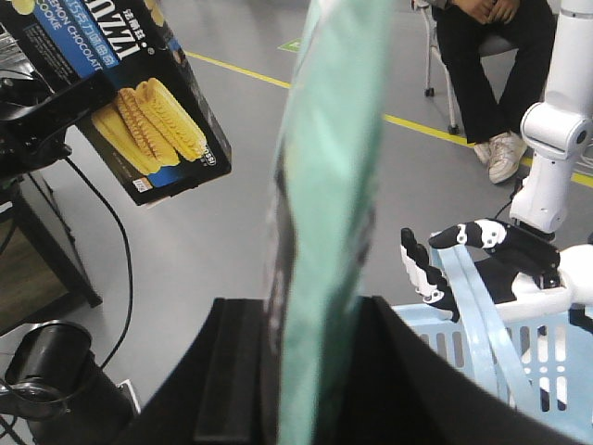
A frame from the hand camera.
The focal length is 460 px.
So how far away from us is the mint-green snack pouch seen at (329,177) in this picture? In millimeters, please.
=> Around 66 mm.
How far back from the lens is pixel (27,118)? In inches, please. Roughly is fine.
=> Depth: 11 in.
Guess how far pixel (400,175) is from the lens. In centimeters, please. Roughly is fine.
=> Around 219 cm.
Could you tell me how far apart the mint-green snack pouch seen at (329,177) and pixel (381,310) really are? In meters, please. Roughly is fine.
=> They're about 0.05 m apart.
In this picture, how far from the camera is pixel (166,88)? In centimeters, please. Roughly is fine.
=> Somewhere near 30 cm.
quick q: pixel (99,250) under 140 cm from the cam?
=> No
